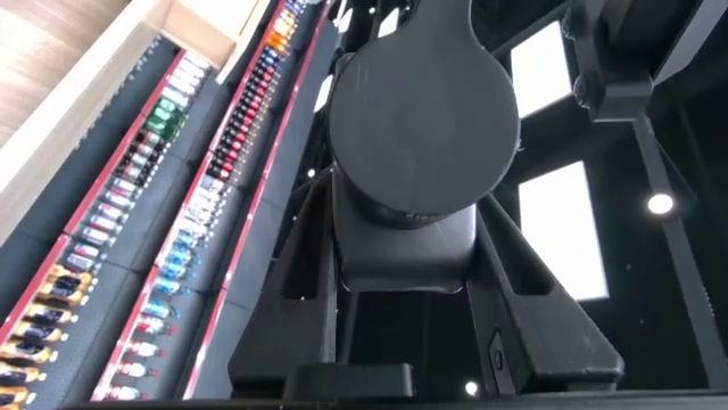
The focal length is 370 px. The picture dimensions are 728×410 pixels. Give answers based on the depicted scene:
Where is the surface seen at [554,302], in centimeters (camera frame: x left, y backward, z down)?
(-3.9, -7.6, 2.0)

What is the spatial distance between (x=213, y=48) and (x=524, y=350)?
1016mm

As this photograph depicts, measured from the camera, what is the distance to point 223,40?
88.6 centimetres

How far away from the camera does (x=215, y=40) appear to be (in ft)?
2.91

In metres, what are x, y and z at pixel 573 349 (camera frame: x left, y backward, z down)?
(-0.038, -0.067, 0.026)

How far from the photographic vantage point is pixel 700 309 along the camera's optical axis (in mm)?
1383

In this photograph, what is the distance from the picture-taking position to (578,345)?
0.07m

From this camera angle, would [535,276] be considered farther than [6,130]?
No

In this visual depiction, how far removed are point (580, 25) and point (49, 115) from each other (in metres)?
0.63

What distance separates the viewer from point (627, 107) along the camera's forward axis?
0.18 m

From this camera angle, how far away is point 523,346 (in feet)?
0.22

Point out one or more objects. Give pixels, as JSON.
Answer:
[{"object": "drink shelves", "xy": [149, 205]}]

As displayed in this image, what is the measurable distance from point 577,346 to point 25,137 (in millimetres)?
635

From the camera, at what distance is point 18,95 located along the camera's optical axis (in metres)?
0.64

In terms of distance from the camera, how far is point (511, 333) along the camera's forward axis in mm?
72

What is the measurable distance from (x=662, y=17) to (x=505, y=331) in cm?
18.3
